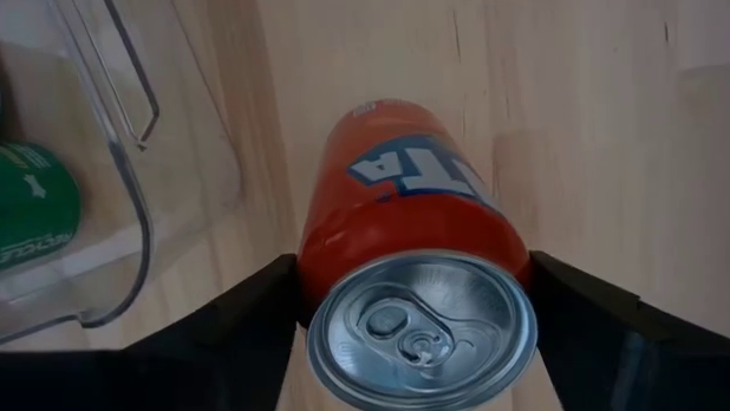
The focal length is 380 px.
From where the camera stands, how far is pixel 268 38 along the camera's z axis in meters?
0.187

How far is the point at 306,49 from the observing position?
0.187 metres

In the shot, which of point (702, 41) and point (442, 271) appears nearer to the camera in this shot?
point (442, 271)

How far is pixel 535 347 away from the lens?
9.9 cm

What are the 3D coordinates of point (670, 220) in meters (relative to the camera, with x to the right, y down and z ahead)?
(0.154, 0.007, 0.189)

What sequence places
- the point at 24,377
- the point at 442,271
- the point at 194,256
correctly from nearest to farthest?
the point at 24,377 < the point at 442,271 < the point at 194,256

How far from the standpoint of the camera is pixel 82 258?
21.6cm

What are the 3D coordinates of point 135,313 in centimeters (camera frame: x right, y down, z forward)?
(-13.3, 6.3, 22.1)

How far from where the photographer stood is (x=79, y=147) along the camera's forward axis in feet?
0.670

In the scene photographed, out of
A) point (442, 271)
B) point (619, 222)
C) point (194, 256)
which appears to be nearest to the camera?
point (442, 271)

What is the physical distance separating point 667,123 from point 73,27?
0.297 m

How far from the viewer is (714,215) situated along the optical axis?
18.7cm

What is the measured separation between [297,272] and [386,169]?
38 mm

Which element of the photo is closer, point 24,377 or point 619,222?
point 24,377

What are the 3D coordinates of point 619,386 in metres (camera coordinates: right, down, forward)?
(0.045, 0.032, 0.066)

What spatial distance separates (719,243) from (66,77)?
0.345m

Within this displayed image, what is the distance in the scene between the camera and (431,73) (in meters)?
0.185

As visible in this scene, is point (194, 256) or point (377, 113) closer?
point (377, 113)

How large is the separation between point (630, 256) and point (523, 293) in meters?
0.145

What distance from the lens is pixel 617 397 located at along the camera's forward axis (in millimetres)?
67

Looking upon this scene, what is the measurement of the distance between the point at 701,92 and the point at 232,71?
22.6 centimetres

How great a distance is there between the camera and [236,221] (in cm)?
20.6

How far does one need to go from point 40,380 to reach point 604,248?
221 mm
